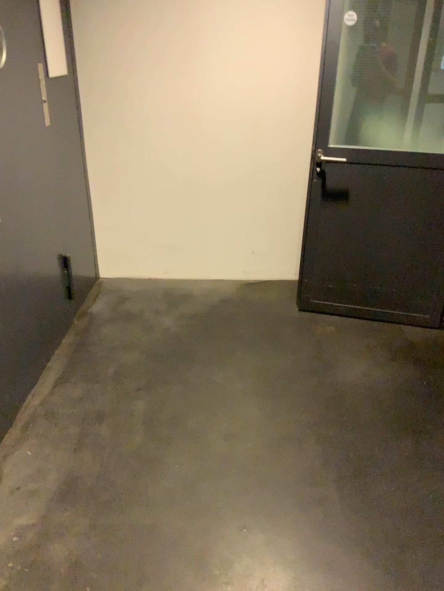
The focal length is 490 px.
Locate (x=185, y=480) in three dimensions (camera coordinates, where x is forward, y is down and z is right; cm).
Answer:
(195, 76, -14)

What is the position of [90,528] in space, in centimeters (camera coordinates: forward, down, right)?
(175, 85, -46)

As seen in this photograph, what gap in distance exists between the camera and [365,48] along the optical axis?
2.49 meters

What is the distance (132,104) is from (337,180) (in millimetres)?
1383

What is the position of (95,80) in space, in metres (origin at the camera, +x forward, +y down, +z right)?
(3.06, -1.30, -0.78)

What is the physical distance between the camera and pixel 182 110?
10.3ft

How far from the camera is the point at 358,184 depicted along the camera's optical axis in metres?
2.77

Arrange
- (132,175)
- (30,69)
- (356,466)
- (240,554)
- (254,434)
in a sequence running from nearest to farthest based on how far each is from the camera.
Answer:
(240,554) → (356,466) → (254,434) → (30,69) → (132,175)

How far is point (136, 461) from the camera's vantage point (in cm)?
203

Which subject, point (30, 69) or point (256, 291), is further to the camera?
point (256, 291)

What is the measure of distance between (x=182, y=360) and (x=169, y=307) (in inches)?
24.8

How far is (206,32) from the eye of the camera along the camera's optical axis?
2932 millimetres

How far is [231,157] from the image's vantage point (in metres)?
3.26

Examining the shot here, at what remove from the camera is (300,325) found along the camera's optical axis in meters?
3.03

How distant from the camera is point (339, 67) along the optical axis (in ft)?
8.35

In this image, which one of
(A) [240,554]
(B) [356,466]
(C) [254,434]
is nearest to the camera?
(A) [240,554]

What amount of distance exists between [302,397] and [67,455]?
1113 mm

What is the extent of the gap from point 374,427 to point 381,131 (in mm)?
1533

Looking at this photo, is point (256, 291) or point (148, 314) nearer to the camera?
point (148, 314)

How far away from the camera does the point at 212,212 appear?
343 cm

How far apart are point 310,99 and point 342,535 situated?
8.11 ft

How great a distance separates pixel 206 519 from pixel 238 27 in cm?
265

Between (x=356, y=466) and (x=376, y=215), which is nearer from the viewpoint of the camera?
(x=356, y=466)
